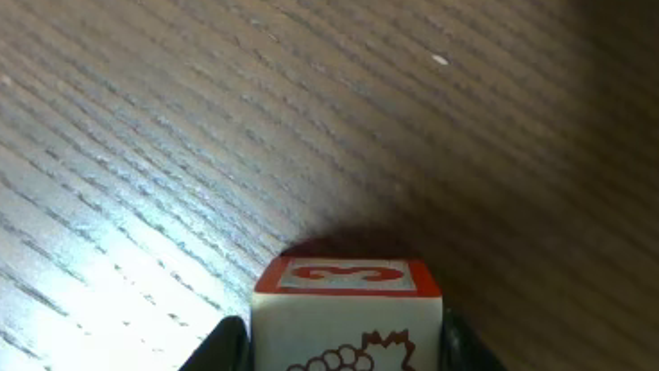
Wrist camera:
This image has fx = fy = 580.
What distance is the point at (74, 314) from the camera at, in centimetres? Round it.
12 cm from the camera.
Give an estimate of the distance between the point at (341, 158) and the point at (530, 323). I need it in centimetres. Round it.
About 5 cm.
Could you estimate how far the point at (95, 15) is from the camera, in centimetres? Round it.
Looks like 12 cm.
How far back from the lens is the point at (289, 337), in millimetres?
That's 87 mm.
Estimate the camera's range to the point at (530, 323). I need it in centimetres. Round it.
About 12 cm.
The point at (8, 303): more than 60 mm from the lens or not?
Yes.
